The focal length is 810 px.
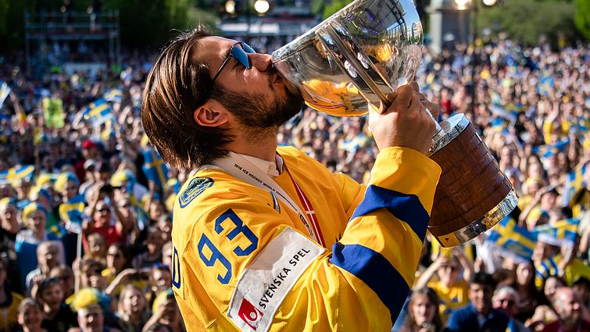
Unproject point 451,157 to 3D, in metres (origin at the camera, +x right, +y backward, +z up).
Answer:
(0.43, -2.22, 0.02)

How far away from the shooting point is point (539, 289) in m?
6.76

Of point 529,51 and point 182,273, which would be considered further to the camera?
point 529,51

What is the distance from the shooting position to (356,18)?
2.02 meters

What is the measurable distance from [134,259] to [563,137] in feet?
30.4

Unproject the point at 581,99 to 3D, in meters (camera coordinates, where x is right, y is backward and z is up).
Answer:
(6.91, -19.62, 1.60)

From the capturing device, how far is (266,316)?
73.0 inches

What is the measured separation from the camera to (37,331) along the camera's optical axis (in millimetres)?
5528

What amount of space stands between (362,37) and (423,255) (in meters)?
5.87

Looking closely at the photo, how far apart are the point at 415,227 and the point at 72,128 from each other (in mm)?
16163

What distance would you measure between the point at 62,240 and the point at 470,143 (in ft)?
22.0

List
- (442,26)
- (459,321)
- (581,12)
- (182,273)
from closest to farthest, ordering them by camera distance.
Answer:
(182,273)
(459,321)
(442,26)
(581,12)

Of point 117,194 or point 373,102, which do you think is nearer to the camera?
point 373,102

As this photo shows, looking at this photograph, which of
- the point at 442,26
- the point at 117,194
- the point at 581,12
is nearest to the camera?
the point at 117,194

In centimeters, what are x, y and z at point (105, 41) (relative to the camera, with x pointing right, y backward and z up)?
(-1436, -6149, 950)

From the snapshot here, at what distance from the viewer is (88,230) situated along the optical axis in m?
8.07

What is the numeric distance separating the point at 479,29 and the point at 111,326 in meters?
71.7

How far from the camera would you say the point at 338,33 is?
6.56 ft

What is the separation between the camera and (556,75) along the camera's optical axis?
1216 inches

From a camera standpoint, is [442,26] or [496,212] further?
[442,26]

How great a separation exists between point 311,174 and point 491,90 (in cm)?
2120

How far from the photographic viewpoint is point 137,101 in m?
21.6

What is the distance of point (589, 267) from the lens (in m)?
7.17
